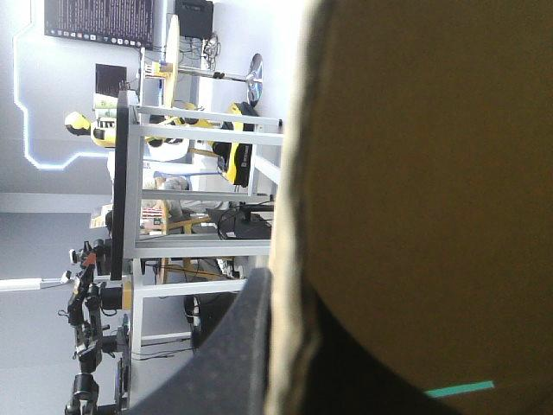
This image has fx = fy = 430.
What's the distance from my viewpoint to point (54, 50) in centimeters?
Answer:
489.7
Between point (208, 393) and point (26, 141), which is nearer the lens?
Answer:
point (208, 393)
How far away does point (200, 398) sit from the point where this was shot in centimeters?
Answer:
6.2
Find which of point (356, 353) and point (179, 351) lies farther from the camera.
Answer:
point (179, 351)
